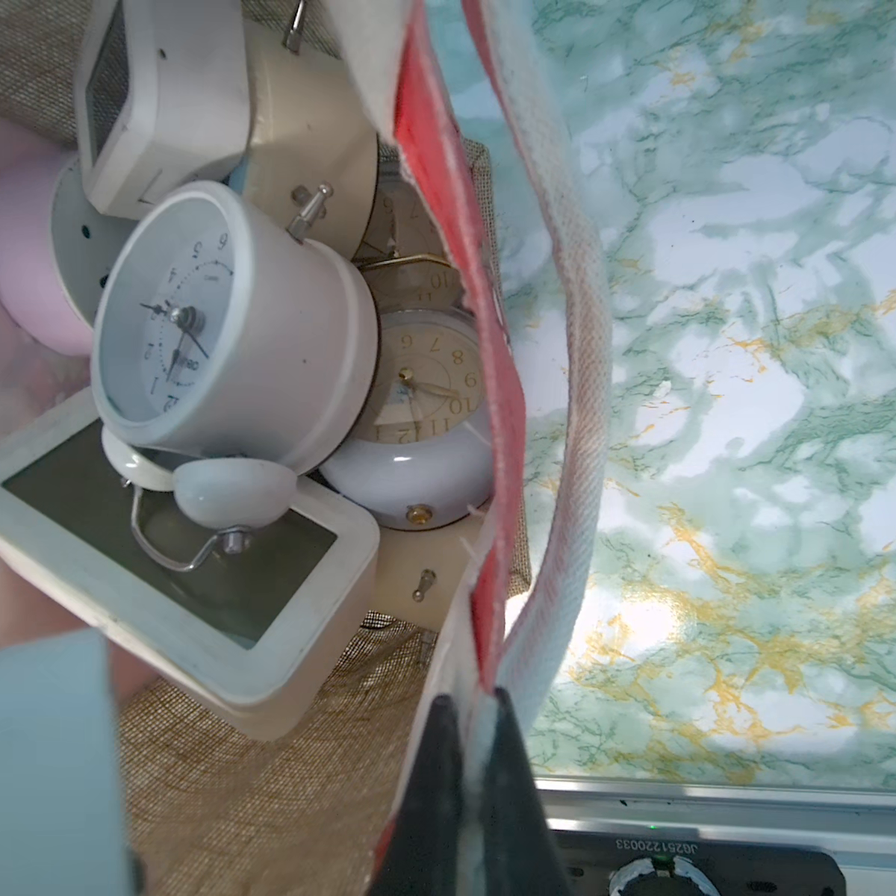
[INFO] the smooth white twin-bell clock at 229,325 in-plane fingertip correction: left 5.8 centimeters; up 5.3 centimeters
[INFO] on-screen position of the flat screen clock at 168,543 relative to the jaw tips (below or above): above
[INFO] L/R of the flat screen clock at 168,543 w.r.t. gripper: left
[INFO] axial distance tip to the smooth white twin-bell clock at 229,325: 7.3 centimeters
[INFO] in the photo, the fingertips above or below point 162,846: above
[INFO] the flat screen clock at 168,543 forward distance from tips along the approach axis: 7.2 centimeters
